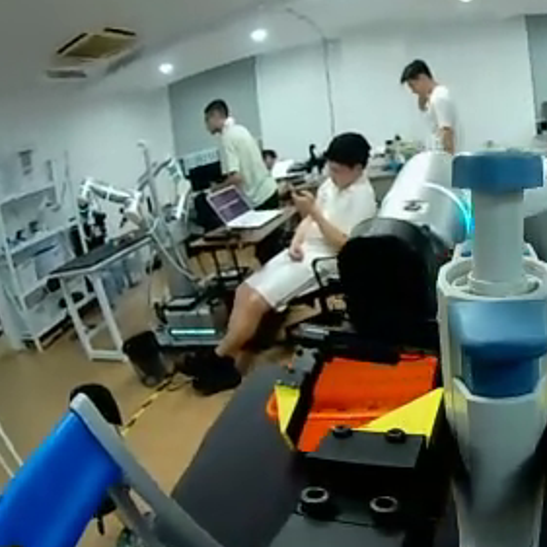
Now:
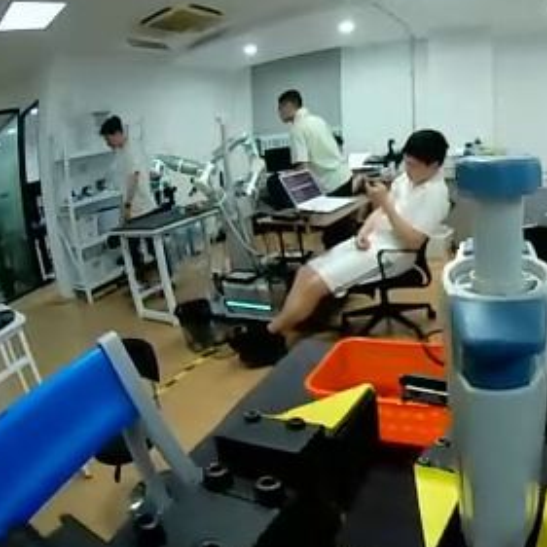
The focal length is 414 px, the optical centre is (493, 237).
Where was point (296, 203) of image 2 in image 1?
[226, 221]
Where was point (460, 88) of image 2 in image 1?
[376, 86]
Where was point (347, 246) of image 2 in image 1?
[281, 258]
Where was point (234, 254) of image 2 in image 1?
[172, 280]
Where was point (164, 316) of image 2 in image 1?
[113, 354]
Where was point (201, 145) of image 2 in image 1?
[126, 172]
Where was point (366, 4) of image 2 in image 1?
[279, 10]
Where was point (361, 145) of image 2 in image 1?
[282, 153]
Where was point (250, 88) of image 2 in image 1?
[168, 108]
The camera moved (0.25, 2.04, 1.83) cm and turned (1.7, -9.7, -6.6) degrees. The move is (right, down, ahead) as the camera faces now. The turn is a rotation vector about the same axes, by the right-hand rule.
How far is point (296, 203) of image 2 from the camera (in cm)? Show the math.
In image 1: (226, 221)
Lens distortion: too large to triangulate
Estimated depth ~ 239.7 cm
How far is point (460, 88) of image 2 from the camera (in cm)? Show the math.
In image 1: (376, 86)
Lens distortion: too large to triangulate
Estimated depth ~ 491.9 cm
